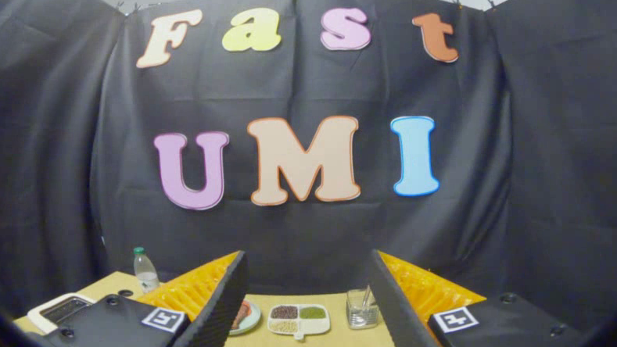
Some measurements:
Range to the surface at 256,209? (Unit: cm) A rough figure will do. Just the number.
83
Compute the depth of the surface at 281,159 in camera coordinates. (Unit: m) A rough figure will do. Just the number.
0.83
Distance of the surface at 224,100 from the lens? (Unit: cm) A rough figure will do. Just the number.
83
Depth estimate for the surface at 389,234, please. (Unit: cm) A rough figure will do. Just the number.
83
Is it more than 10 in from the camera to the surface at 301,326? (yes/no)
yes
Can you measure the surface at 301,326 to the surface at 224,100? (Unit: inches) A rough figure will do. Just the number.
33
